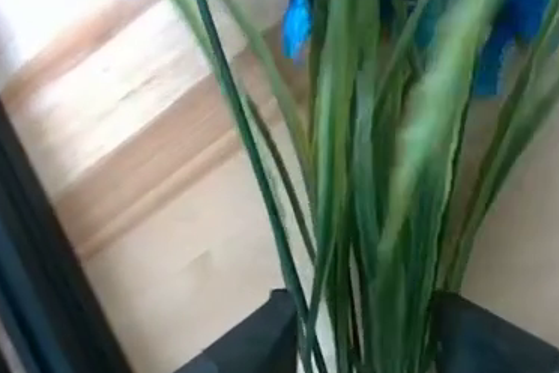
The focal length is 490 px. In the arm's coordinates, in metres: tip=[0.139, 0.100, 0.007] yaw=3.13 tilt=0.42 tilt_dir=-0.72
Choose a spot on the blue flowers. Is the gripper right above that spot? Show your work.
Blue flowers: pixel (362, 221)
Where the gripper would land: (366, 310)
Offset right in the picture ≈ 0.001 m
Offset up in the picture ≈ 0.020 m
Picture right, in the arm's axes = (cos(yaw), sin(yaw)) = (cos(3.13), sin(3.13)) = (-1.000, 0.012)
Picture up, in the arm's axes = (-sin(yaw), cos(yaw)) = (-0.012, -1.000)
Move = offset right × picture right + offset up × picture up = 0.001 × (-1.000, 0.012) + 0.020 × (-0.012, -1.000) = (-0.001, -0.020) m
Goal = tip + move = (0.139, 0.100) + (-0.001, -0.020) = (0.138, 0.080) m
Length of the move = √((-0.001)² + (-0.020)²) = 0.02002 m
Lined up (within 0.02 m)? 0.02002 ≥ 0.02, so no
